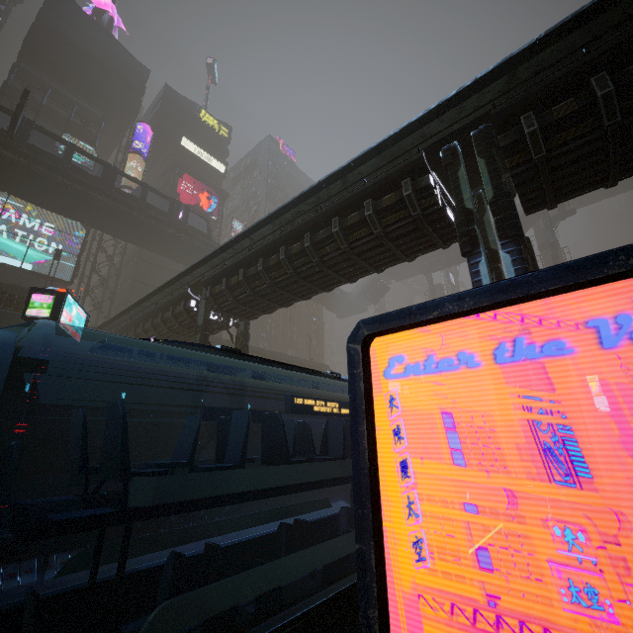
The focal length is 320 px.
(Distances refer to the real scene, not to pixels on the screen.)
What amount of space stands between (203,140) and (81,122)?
19.5 metres

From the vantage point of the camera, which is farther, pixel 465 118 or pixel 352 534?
pixel 465 118

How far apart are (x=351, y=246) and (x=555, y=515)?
9279 millimetres

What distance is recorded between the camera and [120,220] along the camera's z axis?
96.7 feet

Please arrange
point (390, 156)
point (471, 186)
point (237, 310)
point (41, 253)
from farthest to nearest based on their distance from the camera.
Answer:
point (41, 253)
point (237, 310)
point (471, 186)
point (390, 156)

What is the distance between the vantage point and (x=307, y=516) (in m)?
12.4

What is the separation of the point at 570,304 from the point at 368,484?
6.12 feet

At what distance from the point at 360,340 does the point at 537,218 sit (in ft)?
167

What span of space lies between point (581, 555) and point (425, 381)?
34.1 m

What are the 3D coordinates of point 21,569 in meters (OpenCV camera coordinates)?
(-8.39, 7.18, 8.99)

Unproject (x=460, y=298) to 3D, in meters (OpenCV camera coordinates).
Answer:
(1.02, -0.13, 2.24)

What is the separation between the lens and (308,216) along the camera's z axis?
12078 millimetres

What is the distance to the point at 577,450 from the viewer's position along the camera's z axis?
5766 mm

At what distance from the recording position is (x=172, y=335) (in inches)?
790

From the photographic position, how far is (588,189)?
8.55 metres

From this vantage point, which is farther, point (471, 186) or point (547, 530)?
point (471, 186)

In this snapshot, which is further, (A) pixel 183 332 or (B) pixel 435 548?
(A) pixel 183 332

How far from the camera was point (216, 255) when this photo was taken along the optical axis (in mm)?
14969

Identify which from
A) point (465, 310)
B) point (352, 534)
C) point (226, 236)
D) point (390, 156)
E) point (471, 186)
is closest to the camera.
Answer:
point (465, 310)

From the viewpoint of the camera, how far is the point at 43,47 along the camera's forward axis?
36188mm

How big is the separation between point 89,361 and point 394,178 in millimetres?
24489

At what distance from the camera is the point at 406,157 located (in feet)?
32.5

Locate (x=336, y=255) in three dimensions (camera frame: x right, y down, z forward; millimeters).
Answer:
(750, -2251, 11711)
